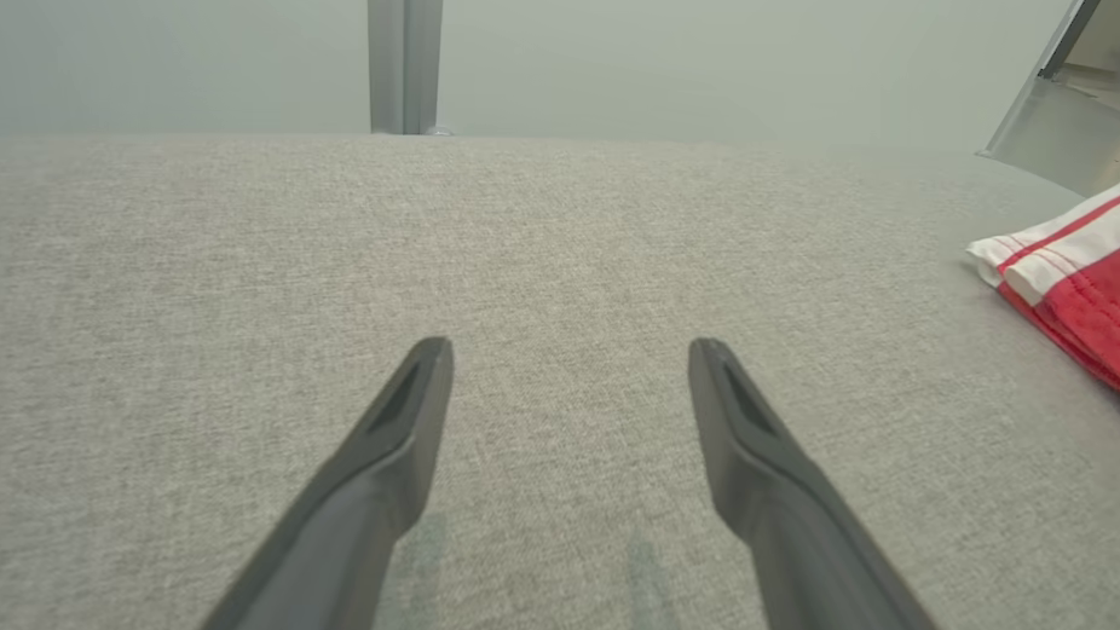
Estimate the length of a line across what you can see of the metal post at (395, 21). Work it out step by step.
Actual span ~ 7.2 cm
Edge pixels: (368, 21), (442, 21)
Span in the image = 442 - 368 = 74 px
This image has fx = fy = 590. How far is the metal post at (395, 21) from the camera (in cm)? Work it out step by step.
Distance = focal length * actual span / span in the image = 590 * 7.2 / 74 = 57.4 cm
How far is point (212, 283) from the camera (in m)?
0.178
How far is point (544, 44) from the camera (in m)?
0.638
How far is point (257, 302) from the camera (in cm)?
17.4
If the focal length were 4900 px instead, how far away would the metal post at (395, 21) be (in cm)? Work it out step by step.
Distance = focal length * actual span / span in the image = 4900 * 7.2 / 74 = 476.8 cm
